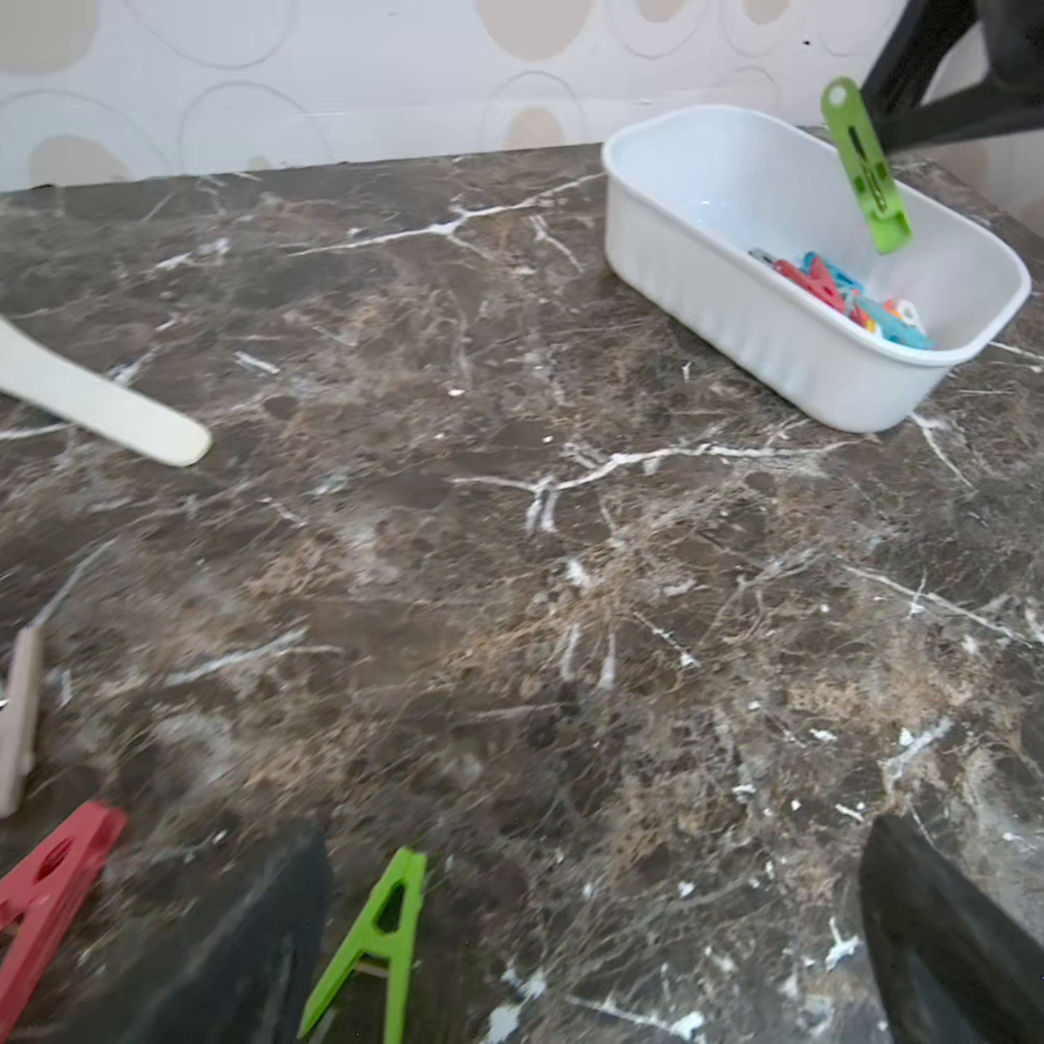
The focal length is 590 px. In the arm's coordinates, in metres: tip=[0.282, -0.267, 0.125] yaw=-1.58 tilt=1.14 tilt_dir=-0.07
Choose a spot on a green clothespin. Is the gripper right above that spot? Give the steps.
Green clothespin: pixel (869, 176)
Spot straight below the gripper: (537, 929)
Error right in the picture ≈ 0.096 m
Error up in the picture ≈ 0.200 m
Picture right, in the arm's axes = (cos(yaw), sin(yaw)) = (cos(-1.58), sin(-1.58)) = (-0.009, -1.000)
Picture up, in the arm's axes = (-sin(yaw), cos(yaw)) = (1.000, -0.009)
Move = error right × picture right + error up × picture up = 0.096 × (-0.009, -1.000) + 0.200 × (1.000, -0.009) = (0.199, -0.098) m
Goal = tip + move = (0.282, -0.267) + (0.199, -0.098) = (0.481, -0.365) m
Length of the move = √(0.199² + (-0.098)²) = 0.222 m
Lined up (within 0.02 m)? 0.222 ≥ 0.02, so no
